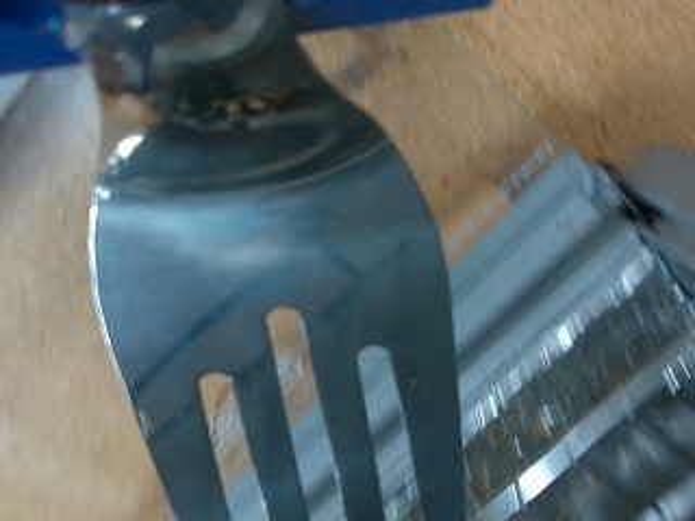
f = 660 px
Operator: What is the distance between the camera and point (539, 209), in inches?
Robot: about 8 inches
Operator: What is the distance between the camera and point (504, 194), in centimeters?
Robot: about 21 centimeters
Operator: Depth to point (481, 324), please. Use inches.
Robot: about 9 inches
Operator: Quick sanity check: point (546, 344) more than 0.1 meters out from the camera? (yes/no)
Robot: yes
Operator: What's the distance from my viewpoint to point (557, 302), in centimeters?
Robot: about 21 centimeters
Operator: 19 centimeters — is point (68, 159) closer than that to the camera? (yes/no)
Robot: no
